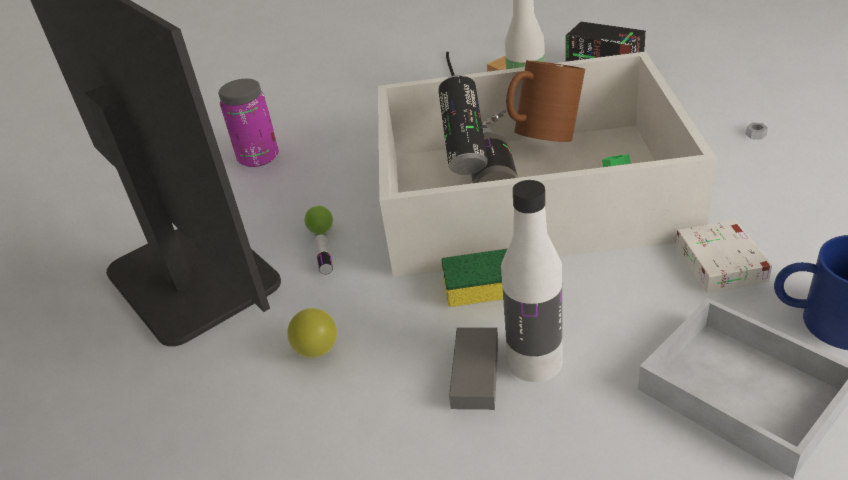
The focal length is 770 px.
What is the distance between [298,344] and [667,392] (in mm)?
395

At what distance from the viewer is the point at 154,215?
0.93 meters

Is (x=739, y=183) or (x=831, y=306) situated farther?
(x=739, y=183)

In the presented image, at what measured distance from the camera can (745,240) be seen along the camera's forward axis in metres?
0.93

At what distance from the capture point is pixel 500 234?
960 mm

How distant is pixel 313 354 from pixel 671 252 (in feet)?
1.51

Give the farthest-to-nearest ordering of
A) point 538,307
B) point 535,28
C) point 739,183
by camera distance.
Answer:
point 535,28 > point 739,183 > point 538,307

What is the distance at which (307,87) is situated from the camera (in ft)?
4.75

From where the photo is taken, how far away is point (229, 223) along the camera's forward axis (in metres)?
0.75

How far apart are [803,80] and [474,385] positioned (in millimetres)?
837

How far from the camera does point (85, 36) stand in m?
0.85

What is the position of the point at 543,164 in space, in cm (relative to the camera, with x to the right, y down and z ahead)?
(17.8, -11.2, 115.1)

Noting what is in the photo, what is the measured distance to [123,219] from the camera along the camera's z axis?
116.7cm

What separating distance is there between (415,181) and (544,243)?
447 millimetres

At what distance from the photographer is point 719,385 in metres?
0.80

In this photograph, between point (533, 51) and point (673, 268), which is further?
point (533, 51)

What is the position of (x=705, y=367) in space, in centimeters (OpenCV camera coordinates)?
(29.6, 13.4, 81.5)
